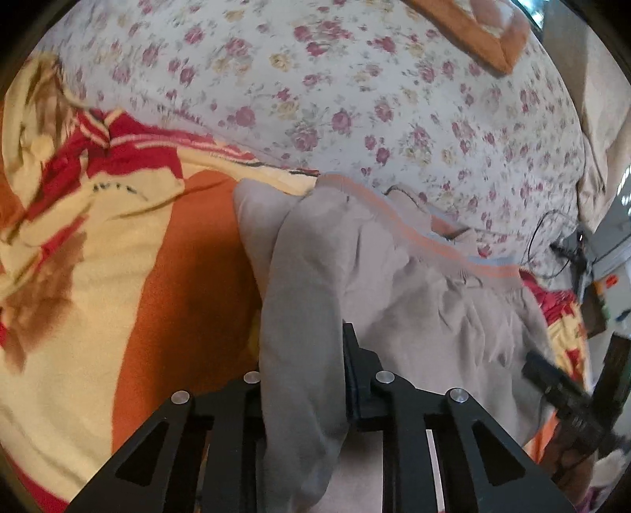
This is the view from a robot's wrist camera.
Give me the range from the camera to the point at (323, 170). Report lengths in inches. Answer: Roughly 10.7 inches.
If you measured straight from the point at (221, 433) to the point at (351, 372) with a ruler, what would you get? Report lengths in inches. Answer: Roughly 2.0 inches.
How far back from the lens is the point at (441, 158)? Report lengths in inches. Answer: Roughly 11.3 inches.
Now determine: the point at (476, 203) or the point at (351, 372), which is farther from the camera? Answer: The point at (476, 203).
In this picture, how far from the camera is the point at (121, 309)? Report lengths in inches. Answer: Roughly 4.2 inches.
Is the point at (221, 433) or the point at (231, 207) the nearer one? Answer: The point at (221, 433).
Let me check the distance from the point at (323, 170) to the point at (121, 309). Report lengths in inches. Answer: Roughly 9.8 inches.
